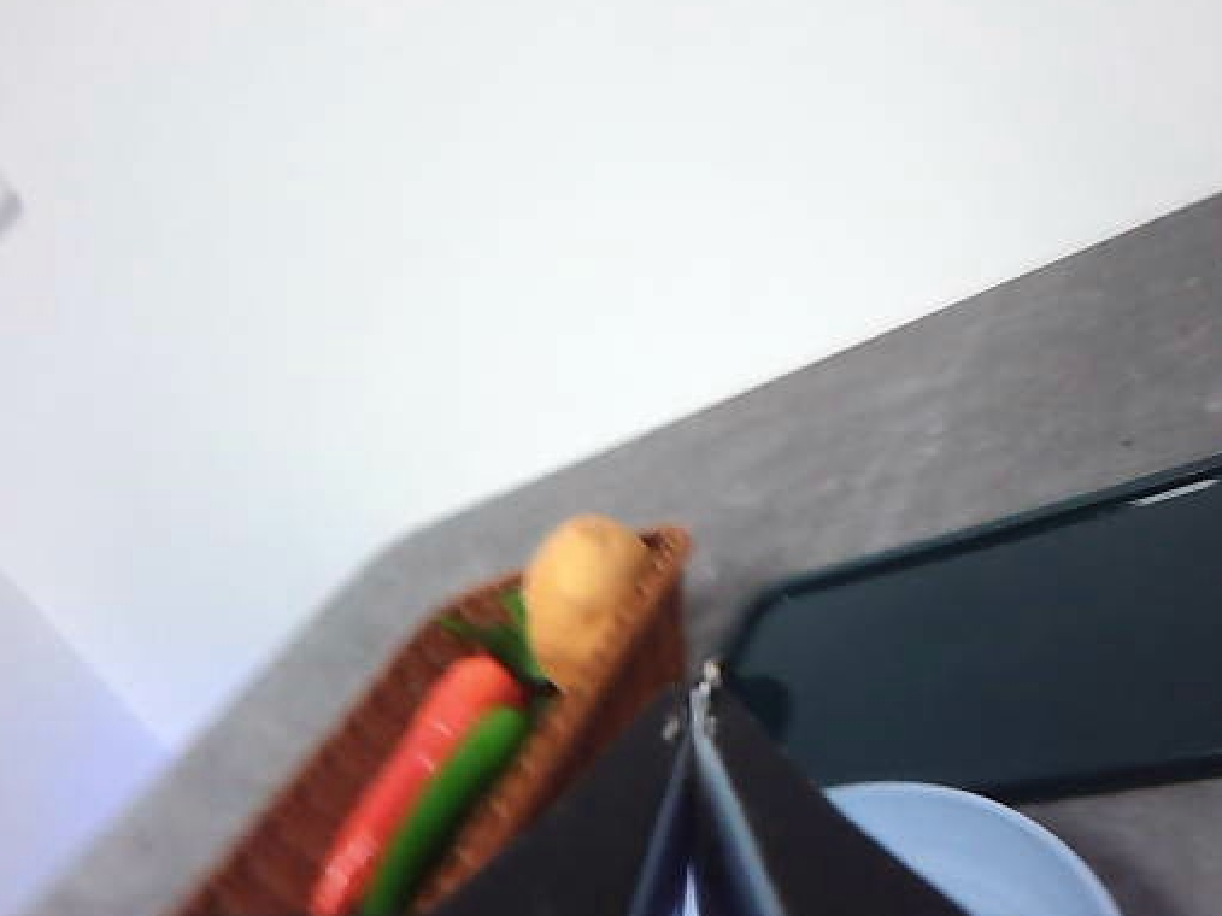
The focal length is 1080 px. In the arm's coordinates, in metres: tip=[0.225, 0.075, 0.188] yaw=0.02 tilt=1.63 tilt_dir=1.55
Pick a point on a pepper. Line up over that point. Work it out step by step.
Pepper: pixel (447, 806)
Spot straight below the gripper: below the image
Offset right in the image ~ -0.188 m
Offset up in the image ~ 0.306 m
Image right, in the arm's axes = (cos(yaw), sin(yaw)) = (cos(0.02), sin(0.02)) = (1.000, 0.020)
Image up, in the arm's axes = (-sin(yaw), cos(yaw)) = (-0.020, 1.000)
Move = offset right * image right + offset up * image up = -0.188 * (1.000, 0.020) + 0.306 * (-0.020, 1.000) = (-0.194, 0.302) m
Target = tip + move = (0.225, 0.075) + (-0.194, 0.302) = (0.031, 0.377) m
Length of the move = sqrt((-0.194)**2 + 0.302**2) = 0.359 m
Lined up before moving (within 0.02 m)? 0.359 >= 0.02, so no
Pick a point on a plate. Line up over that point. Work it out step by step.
Plate: pixel (987, 859)
Spot straight below the gripper: below the image
Offset right in the image ~ 0.015 m
Offset up in the image ~ 0.159 m
Image right, in the arm's axes = (cos(yaw), sin(yaw)) = (cos(0.02), sin(0.02)) = (1.000, 0.020)
Image up, in the arm's axes = (-sin(yaw), cos(yaw)) = (-0.020, 1.000)
Move = offset right * image right + offset up * image up = 0.015 * (1.000, 0.020) + 0.159 * (-0.020, 1.000) = (0.012, 0.159) m
Target = tip + move = (0.225, 0.075) + (0.012, 0.159) = (0.237, 0.234) m
Length of the move = sqrt(0.012**2 + 0.159**2) = 0.159 m
Lined up before moving (within 0.02 m)? 0.159 >= 0.02, so no
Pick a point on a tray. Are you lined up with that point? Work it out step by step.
Tray: pixel (1061, 642)
Spot straight below the gripper: below the image
Offset right in the image ~ 0.071 m
Offset up in the image ~ 0.246 m
Image right, in the arm's axes = (cos(yaw), sin(yaw)) = (cos(0.02), sin(0.02)) = (1.000, 0.020)
Image up, in the arm's axes = (-sin(yaw), cos(yaw)) = (-0.020, 1.000)
Move = offset right * image right + offset up * image up = 0.071 * (1.000, 0.020) + 0.246 * (-0.020, 1.000) = (0.066, 0.247) m
Target = tip + move = (0.225, 0.075) + (0.066, 0.247) = (0.291, 0.322) m
Length of the move = sqrt(0.066**2 + 0.247**2) = 0.256 m
Lined up (within 0.02 m)? 0.256 >= 0.02, so no
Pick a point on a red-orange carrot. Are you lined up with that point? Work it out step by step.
Red-orange carrot: pixel (408, 774)
Spot straight below the gripper: below the image
Offset right in the image ~ -0.214 m
Offset up in the image ~ 0.343 m
Image right, in the arm's axes = (cos(yaw), sin(yaw)) = (cos(0.02), sin(0.02)) = (1.000, 0.020)
Image up, in the arm's axes = (-sin(yaw), cos(yaw)) = (-0.020, 1.000)
Move = offset right * image right + offset up * image up = -0.214 * (1.000, 0.020) + 0.343 * (-0.020, 1.000) = (-0.221, 0.339) m
Target = tip + move = (0.225, 0.075) + (-0.221, 0.339) = (0.004, 0.414) m
Length of the move = sqrt((-0.221)**2 + 0.339**2) = 0.405 m
Lined up (within 0.02 m)? 0.405 >= 0.02, so no
